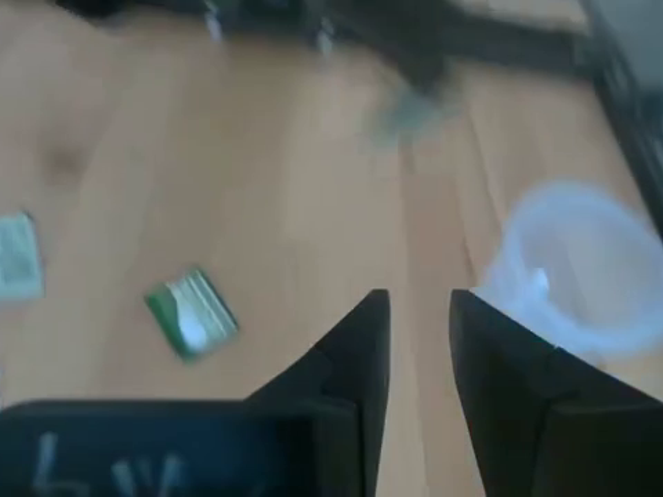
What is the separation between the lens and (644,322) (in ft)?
0.77

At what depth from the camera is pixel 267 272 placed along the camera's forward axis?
1.019 feet

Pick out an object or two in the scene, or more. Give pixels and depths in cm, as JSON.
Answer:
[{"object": "green-and-white sachet", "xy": [192, 314], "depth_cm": 28.7}]

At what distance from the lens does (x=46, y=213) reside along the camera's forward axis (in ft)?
1.03

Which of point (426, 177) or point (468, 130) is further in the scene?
point (468, 130)

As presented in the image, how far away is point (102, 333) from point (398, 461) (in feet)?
0.62

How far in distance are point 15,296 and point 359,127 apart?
0.28 m

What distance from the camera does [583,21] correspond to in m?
0.53

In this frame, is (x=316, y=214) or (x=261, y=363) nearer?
(x=261, y=363)

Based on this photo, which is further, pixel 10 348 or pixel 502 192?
pixel 502 192

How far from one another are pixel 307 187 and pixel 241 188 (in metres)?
0.05

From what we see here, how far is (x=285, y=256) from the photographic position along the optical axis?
319 mm

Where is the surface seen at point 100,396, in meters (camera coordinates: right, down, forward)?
(-0.126, 0.082, 0.258)

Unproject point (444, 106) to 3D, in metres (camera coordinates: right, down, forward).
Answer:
(0.111, -0.139, 0.430)

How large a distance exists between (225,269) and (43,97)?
211mm

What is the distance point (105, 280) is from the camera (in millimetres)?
294

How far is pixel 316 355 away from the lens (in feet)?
0.23

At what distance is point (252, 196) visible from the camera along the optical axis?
13.51 inches
